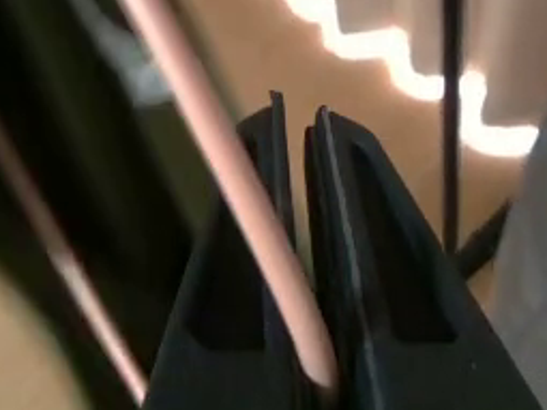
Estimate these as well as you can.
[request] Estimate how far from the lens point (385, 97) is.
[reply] 119.2cm
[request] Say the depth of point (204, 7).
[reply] 140.4cm
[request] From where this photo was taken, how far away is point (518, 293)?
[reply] 49.8cm
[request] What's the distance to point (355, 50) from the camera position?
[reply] 124.7cm
